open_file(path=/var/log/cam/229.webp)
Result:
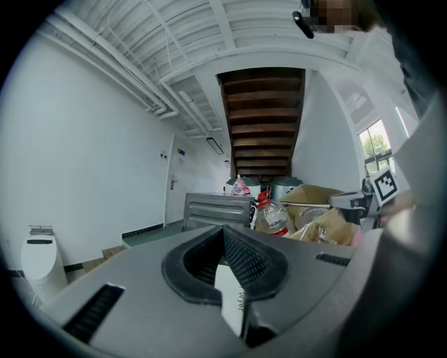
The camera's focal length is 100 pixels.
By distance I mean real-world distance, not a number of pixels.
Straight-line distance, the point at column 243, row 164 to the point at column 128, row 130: 8 feet.
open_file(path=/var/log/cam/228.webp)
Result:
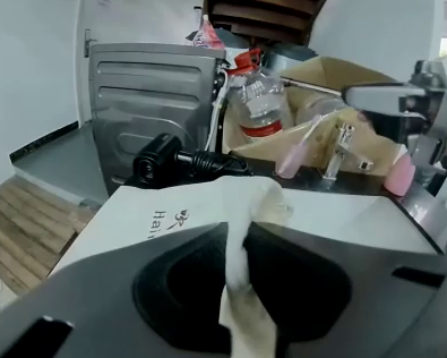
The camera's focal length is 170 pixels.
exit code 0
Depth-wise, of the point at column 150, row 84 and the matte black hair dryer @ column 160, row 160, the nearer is the matte black hair dryer @ column 160, row 160.
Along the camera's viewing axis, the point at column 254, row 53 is 2 feet out.
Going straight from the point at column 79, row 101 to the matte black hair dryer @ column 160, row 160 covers 7 feet.
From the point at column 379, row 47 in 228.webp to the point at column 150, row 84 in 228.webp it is 5 feet.
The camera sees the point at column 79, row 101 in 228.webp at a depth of 5 feet.
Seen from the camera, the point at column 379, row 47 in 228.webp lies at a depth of 2 feet.
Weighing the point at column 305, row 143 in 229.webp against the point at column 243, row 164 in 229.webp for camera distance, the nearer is the point at column 305, row 143 in 229.webp.
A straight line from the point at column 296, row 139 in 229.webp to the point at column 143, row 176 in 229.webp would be 9 feet long.
